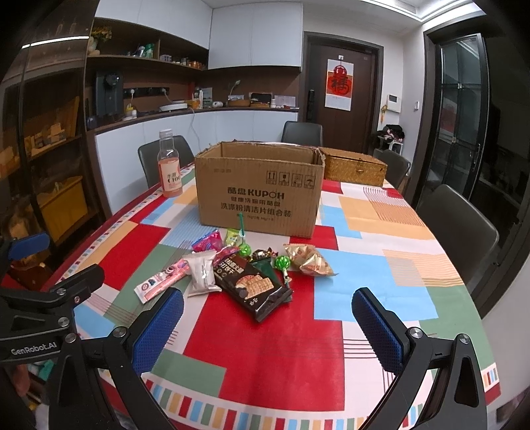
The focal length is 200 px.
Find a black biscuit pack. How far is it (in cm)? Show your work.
Location: (253, 286)
Edge pixels: (235, 300), (261, 271)
Apparent size = √((261 − 235)² + (300 − 271)²) = 39 px
Physical size ≈ 5.4 cm
Distance from the camera = focal length × physical size ÷ apparent size = 200 × 5.4 ÷ 39 = 27.7 cm
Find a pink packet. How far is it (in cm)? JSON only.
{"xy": [208, 244], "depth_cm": 32.7}
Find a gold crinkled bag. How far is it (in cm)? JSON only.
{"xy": [308, 260], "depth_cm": 29.4}
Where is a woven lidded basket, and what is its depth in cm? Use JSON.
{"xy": [354, 169], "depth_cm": 67.2}
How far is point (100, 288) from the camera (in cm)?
24.8
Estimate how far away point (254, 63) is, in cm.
160.6
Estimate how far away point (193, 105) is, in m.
1.655
